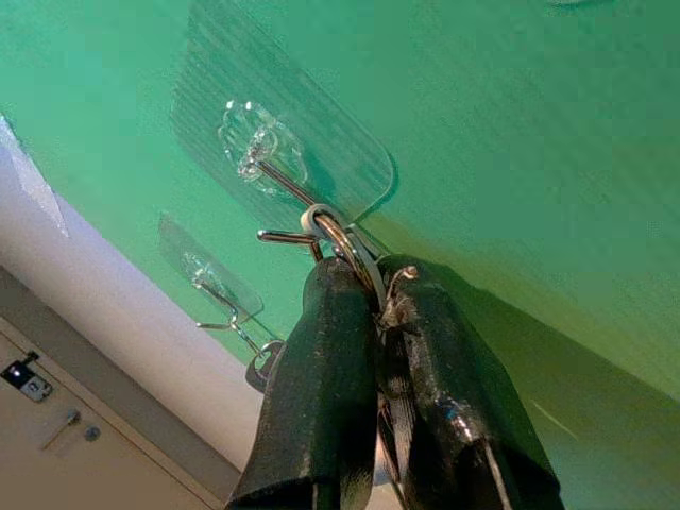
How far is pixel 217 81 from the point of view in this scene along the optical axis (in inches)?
4.24

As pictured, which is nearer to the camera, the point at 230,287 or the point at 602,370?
the point at 602,370

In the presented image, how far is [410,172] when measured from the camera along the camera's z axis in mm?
91

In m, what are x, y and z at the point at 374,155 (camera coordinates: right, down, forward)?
(0.007, -0.021, 0.094)

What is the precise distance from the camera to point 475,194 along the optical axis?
0.283ft

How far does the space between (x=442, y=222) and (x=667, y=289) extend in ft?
0.140

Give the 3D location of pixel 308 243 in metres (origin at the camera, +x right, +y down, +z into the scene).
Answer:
(-0.008, -0.002, 0.108)

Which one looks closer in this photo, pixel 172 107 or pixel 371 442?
pixel 371 442

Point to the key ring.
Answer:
(342,238)

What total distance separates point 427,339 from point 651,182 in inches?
1.72

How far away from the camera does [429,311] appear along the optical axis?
0.242 feet

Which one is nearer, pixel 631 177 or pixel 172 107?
pixel 631 177

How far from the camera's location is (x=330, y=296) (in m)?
0.077

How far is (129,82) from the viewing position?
0.447 ft

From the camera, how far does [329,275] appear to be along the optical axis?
86mm

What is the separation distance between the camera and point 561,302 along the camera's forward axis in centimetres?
9.1

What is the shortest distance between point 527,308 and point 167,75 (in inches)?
4.39
